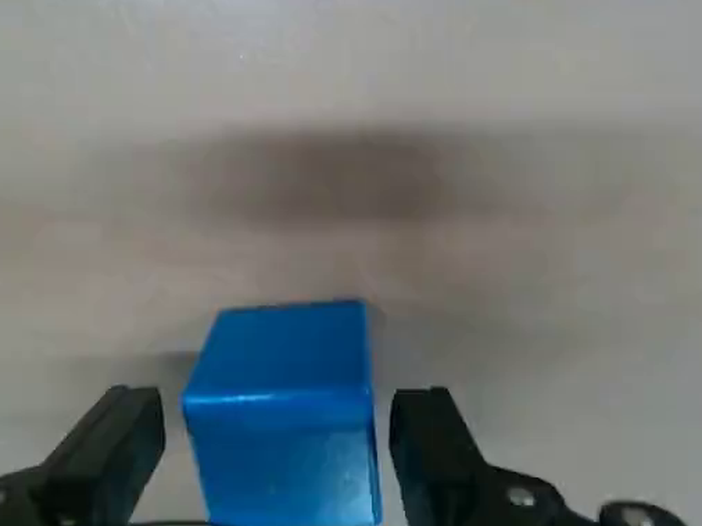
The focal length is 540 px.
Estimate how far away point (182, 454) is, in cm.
20.3
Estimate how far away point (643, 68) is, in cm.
15.0
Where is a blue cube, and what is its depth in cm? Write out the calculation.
Location: (278, 407)
Edges: (188, 427), (373, 412)
Size in the image = √((373 − 188)² + (427 − 412)²) = 186 px
True size ≈ 4.7 cm
Depth = focal length × true size ÷ size in the image = 540 × 4.7 ÷ 186 = 13.6 cm
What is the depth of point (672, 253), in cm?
16.9
